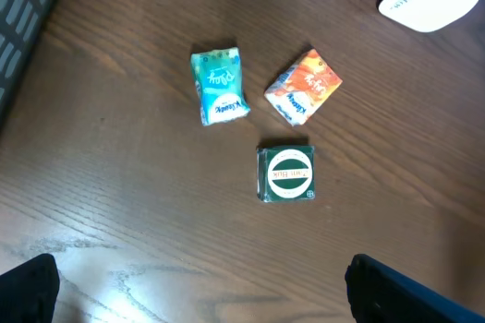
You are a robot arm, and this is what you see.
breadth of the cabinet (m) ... not visible
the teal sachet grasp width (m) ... 0.049
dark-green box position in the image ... (286,173)
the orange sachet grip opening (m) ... 0.074
